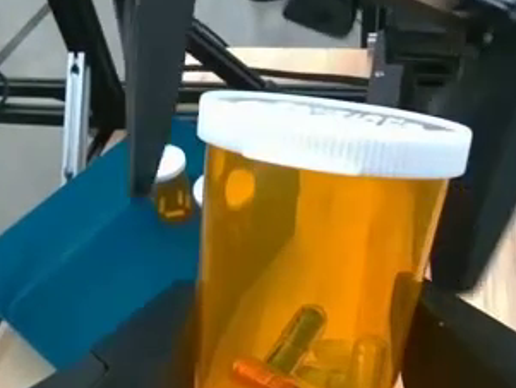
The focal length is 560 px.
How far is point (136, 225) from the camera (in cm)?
57.1
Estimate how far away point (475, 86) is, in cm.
15.3
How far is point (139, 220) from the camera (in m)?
0.575
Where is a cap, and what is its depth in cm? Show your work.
Pixel: (300, 133)
Endpoints: (199, 118), (467, 155)
Size in pixels = √((467 − 199)² + (155 − 118)²) = 271 px
Actual size ≈ 4.2 cm
Distance = focal length × actual size / size in pixels = 560 × 4.2 / 271 = 8.7 cm
